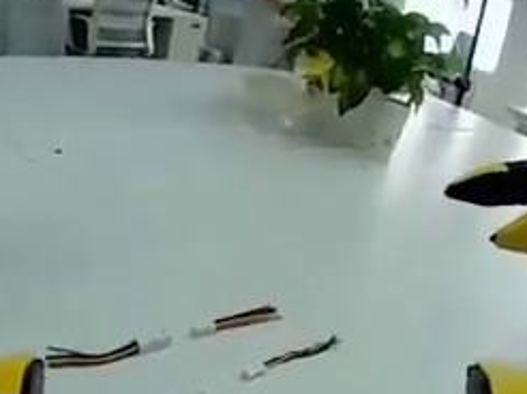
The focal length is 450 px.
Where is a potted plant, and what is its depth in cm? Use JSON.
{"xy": [365, 54], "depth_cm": 81.3}
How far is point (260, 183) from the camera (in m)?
0.635
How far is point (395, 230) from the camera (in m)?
0.586
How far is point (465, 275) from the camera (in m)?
0.508
